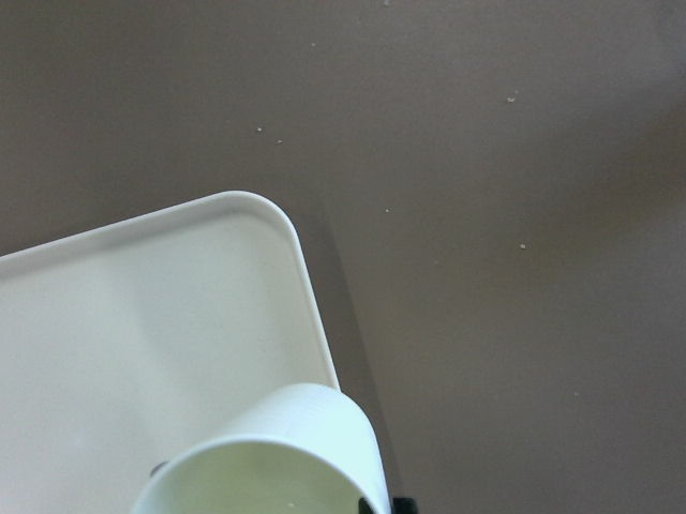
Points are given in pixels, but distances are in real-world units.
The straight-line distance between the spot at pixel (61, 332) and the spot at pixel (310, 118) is 0.185m.
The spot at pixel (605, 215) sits 0.255m from the camera.
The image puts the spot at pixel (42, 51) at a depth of 0.282m.
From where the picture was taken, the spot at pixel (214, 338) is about 0.272m away.
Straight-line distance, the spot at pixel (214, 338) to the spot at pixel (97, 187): 0.109m.
